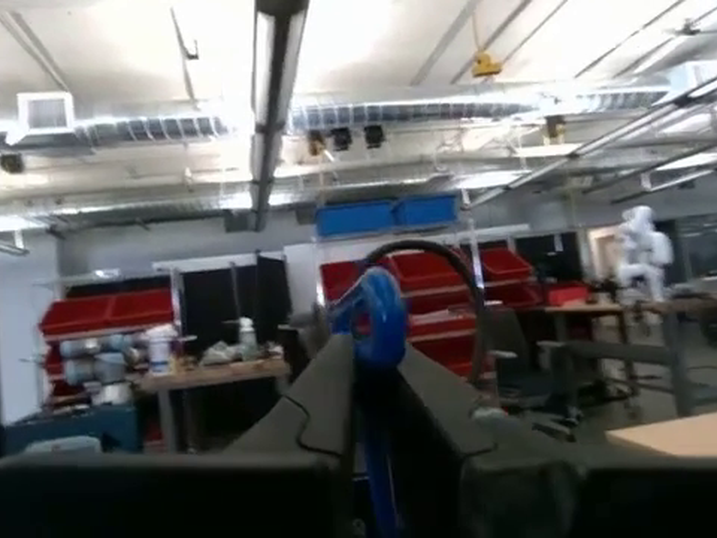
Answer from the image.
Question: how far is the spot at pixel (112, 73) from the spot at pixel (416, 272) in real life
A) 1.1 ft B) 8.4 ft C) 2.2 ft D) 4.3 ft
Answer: B

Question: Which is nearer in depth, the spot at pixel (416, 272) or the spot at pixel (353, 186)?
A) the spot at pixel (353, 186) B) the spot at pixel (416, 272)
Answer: B

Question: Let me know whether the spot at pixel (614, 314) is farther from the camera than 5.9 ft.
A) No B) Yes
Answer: B

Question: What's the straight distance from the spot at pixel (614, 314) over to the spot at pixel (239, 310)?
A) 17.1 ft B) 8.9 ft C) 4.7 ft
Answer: B

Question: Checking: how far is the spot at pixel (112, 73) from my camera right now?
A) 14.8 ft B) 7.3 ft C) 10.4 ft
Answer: C

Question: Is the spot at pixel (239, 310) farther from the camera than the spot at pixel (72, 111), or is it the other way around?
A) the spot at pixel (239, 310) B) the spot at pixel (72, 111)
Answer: A

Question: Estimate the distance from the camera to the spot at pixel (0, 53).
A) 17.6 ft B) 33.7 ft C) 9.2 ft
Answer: C

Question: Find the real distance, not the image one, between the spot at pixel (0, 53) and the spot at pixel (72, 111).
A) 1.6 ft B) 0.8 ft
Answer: A

